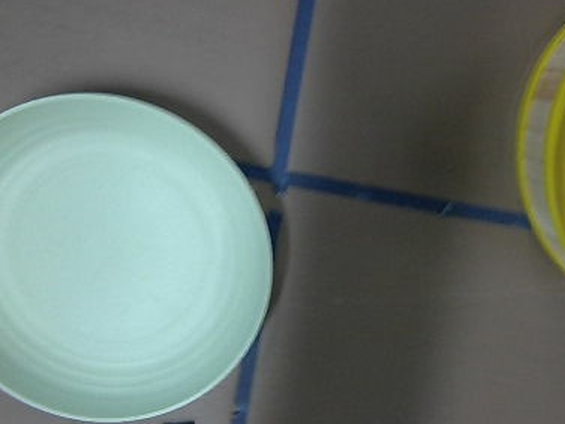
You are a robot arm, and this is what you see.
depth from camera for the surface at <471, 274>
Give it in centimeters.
46.6 cm
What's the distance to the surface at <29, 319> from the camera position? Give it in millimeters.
483 mm
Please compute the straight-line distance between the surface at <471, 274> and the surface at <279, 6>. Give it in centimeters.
21.8 cm
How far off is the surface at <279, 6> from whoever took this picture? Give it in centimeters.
43.4 cm
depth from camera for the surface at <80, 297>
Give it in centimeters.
47.7 cm
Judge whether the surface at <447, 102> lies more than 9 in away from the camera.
Yes
